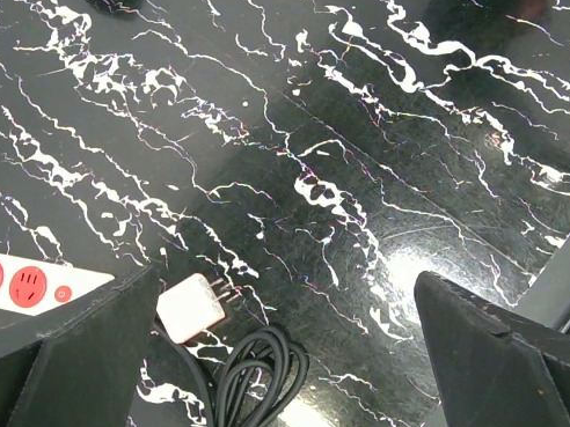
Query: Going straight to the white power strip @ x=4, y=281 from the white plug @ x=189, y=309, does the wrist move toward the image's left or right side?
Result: Left
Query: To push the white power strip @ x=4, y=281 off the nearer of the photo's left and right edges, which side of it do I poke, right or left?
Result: Right
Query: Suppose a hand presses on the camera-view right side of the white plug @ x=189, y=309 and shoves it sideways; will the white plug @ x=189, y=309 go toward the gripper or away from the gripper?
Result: Away from the gripper
